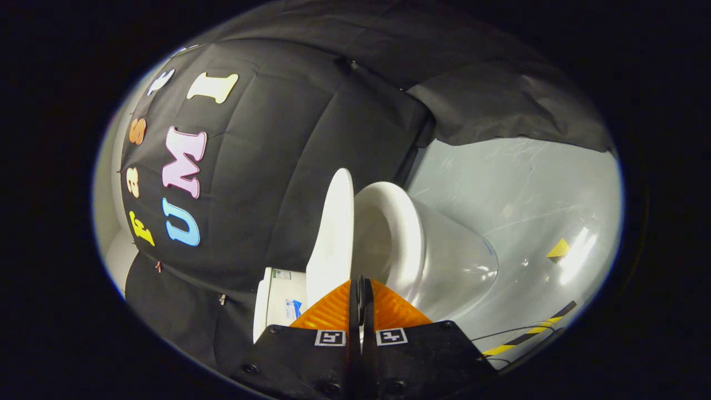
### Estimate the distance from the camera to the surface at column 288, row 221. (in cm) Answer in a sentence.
Its depth is about 89.9 cm.

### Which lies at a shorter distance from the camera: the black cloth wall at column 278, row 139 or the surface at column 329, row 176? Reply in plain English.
The black cloth wall at column 278, row 139, by the look of it.

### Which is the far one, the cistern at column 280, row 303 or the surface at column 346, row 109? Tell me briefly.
The surface at column 346, row 109, I'd say.

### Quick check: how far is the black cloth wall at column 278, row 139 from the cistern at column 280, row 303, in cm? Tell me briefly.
Approximately 73.2 cm.

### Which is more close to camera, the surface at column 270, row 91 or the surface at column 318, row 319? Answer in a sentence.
The surface at column 318, row 319 is closer.

